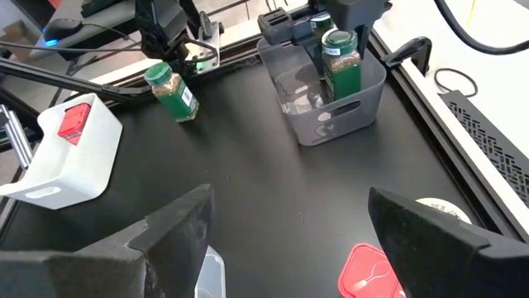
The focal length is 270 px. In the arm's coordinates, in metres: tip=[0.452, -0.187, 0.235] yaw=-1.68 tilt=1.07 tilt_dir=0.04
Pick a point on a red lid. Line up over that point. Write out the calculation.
Red lid: pixel (368, 280)
Going straight down, the gripper lands: below the picture
Offset right in the picture ≈ 0.032 m
Offset up in the picture ≈ 0.000 m
Picture right, in the arm's axes = (cos(yaw), sin(yaw)) = (cos(-1.68), sin(-1.68)) = (-0.109, -0.994)
Picture up, in the arm's axes = (-sin(yaw), cos(yaw)) = (0.994, -0.109)
Move = offset right * picture right + offset up * picture up = 0.032 * (-0.109, -0.994) + 0.000 * (0.994, -0.109) = (-0.003, -0.032) m
Goal = tip + move = (0.452, -0.187) + (-0.003, -0.032) = (0.449, -0.219) m
Length of the move = sqrt((-0.003)^2 + (-0.032)^2) = 0.032 m
Lined up before the move (within 0.02 m)? 0.032 >= 0.02, so no
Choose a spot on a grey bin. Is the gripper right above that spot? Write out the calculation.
Grey bin: pixel (322, 119)
Going straight down, the gripper lands: below the picture
Offset right in the picture ≈ 0.021 m
Offset up in the picture ≈ 0.203 m
Picture right, in the arm's axes = (cos(yaw), sin(yaw)) = (cos(-1.68), sin(-1.68)) = (-0.109, -0.994)
Picture up, in the arm's axes = (-sin(yaw), cos(yaw)) = (0.994, -0.109)
Move = offset right * picture right + offset up * picture up = 0.021 * (-0.109, -0.994) + 0.203 * (0.994, -0.109) = (0.199, -0.043) m
Goal = tip + move = (0.452, -0.187) + (0.199, -0.043) = (0.651, -0.230) m
Length of the move = sqrt(0.199^2 + (-0.043)^2) = 0.204 m
Lined up (within 0.02 m)? 0.204 >= 0.02, so no
